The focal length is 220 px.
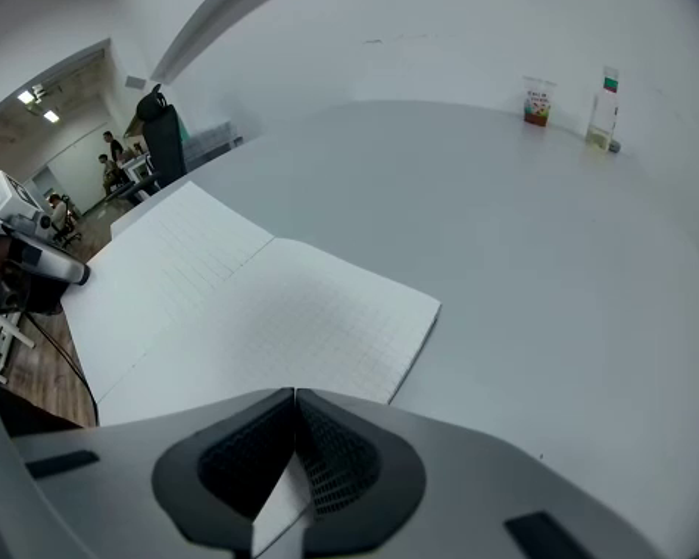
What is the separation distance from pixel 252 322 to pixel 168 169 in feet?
4.890

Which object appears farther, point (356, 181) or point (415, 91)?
point (415, 91)

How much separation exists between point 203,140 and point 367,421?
188.2cm

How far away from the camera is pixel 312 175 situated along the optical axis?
297 mm

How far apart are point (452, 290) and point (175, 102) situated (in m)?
2.888

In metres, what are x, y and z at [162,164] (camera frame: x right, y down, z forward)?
(-1.118, -0.743, 0.981)

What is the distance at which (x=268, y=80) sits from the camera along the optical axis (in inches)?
36.38

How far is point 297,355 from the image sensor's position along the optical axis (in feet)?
0.401

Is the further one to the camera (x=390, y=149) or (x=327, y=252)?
(x=390, y=149)

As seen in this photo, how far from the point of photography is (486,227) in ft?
0.626

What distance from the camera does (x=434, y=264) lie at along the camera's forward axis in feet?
0.548

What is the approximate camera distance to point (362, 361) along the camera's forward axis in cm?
11.8

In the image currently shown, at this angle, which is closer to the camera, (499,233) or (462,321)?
(462,321)

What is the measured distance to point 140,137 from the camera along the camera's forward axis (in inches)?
76.12

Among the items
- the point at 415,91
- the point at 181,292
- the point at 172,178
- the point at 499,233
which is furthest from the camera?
the point at 172,178

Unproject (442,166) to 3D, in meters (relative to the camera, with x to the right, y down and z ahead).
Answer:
(0.126, -0.145, 0.277)

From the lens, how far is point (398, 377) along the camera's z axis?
11.2 centimetres

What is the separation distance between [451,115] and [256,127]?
4.271 ft

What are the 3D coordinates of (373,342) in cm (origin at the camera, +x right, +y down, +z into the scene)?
(1.4, 3.5, 12.6)

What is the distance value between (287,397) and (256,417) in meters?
0.022

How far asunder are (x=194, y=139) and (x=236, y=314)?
69.09 inches

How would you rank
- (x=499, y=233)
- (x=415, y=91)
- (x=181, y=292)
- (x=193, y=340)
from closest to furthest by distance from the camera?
(x=193, y=340) → (x=181, y=292) → (x=499, y=233) → (x=415, y=91)

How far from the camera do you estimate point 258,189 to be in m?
0.292
